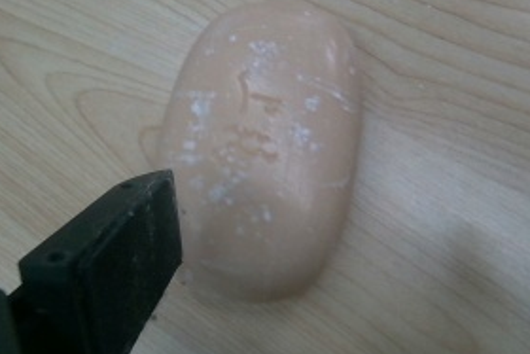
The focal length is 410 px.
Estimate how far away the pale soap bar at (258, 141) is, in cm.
11.9
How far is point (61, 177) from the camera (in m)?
0.138
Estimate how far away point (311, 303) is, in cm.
12.2
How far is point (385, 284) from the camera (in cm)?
12.2
